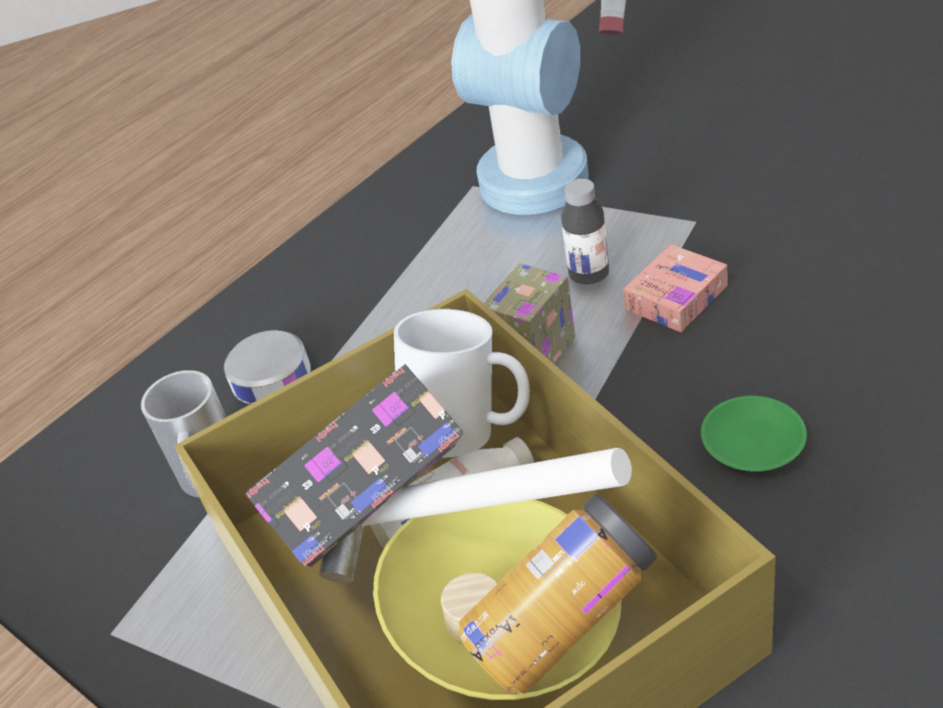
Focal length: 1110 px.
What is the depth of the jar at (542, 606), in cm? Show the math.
True span ≈ 13.4 cm
Endpoints: (482, 667), (628, 523)
Apparent span = √((628 - 482)² + (667 - 523)²) = 205 px
Depth = focal length × true span / apparent span = 1110 × 13.4 / 205 = 72.6 cm
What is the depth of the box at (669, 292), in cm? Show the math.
True span ≈ 9.1 cm
Endpoints: (645, 317), (704, 257)
Apparent span = √((704 - 645)² + (317 - 257)²) = 84 px
Depth = focal length × true span / apparent span = 1110 × 9.1 / 84 = 120.2 cm
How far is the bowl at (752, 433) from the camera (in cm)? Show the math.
True span ≈ 9.1 cm
Endpoints: (701, 433), (806, 433)
Apparent span = 806 - 701 = 105 px
Depth = focal length × true span / apparent span = 1110 × 9.1 / 105 = 96.2 cm
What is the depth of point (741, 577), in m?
0.757
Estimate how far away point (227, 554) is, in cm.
100.2
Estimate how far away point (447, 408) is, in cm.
94.0
